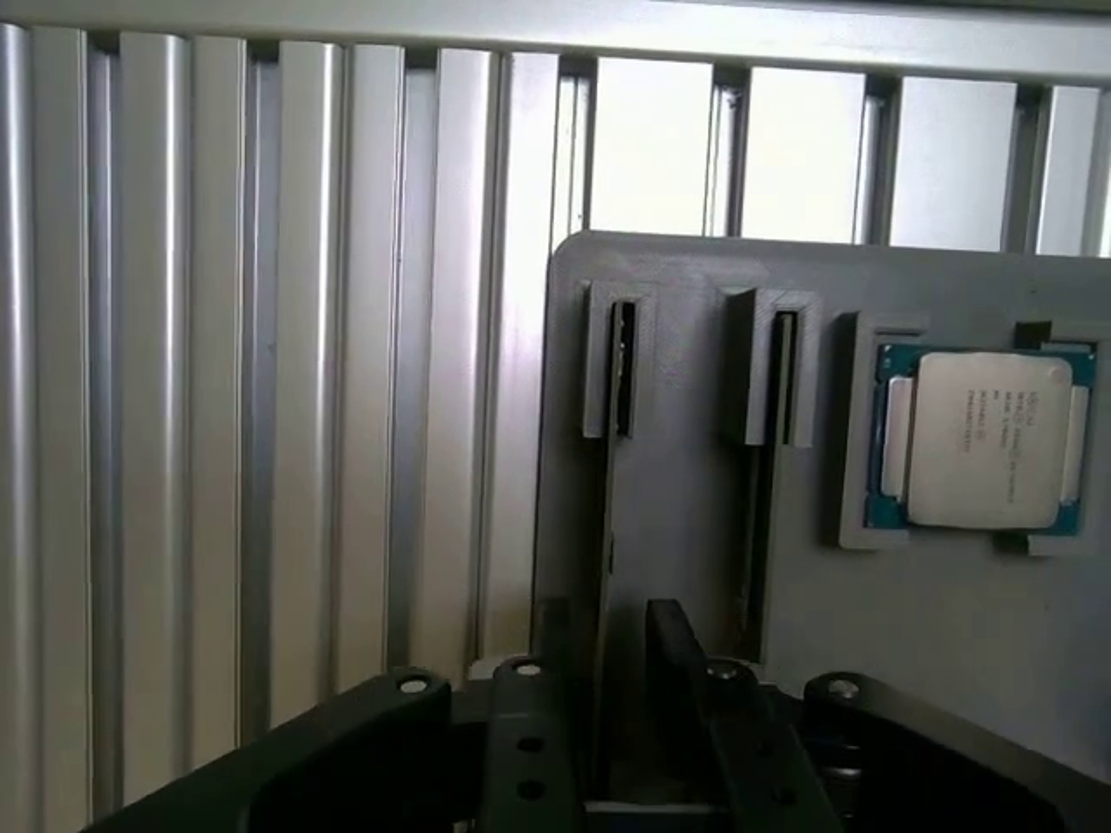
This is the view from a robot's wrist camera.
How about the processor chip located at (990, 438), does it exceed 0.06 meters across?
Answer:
No
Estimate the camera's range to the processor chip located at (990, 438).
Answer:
0.161 meters
